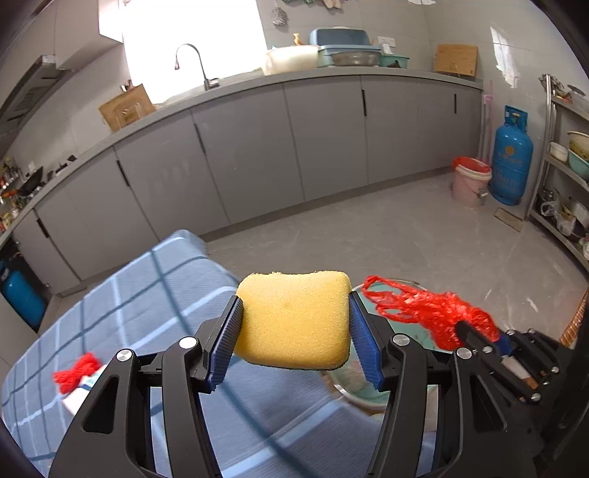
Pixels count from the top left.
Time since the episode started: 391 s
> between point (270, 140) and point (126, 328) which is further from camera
point (270, 140)
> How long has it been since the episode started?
391 seconds
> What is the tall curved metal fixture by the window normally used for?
Running water into a sink
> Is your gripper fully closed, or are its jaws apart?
Its jaws are apart, with an object held between them.
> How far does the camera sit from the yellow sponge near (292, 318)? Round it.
roughly 11cm
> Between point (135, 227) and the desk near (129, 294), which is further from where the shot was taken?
point (135, 227)
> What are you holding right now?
A yellow sponge
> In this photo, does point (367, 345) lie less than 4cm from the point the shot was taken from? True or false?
false
